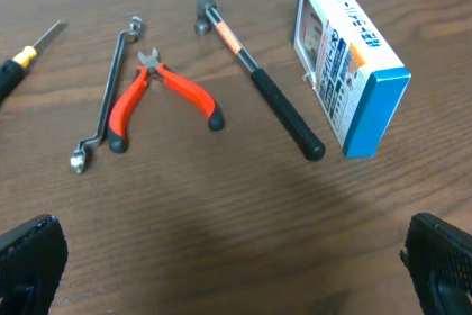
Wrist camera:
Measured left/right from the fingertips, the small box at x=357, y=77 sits 0.08 metres to the right.
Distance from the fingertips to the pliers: 0.23 metres.
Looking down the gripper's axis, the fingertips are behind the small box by 0.13 metres.
